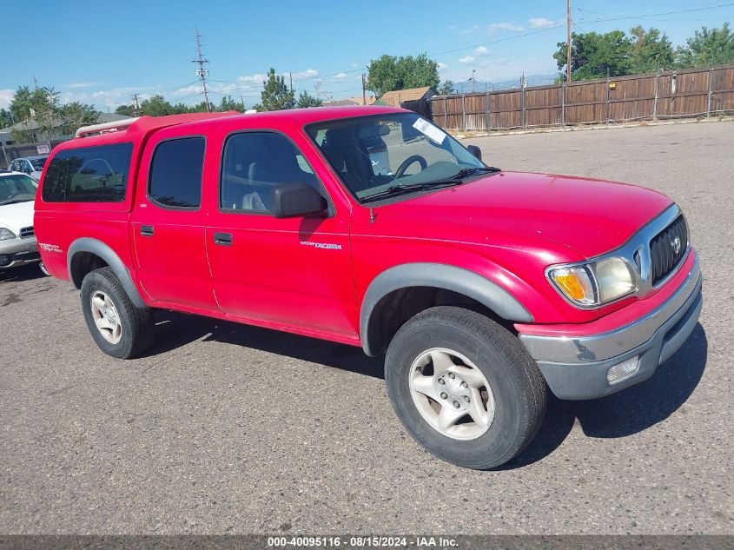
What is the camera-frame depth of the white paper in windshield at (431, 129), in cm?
437.1
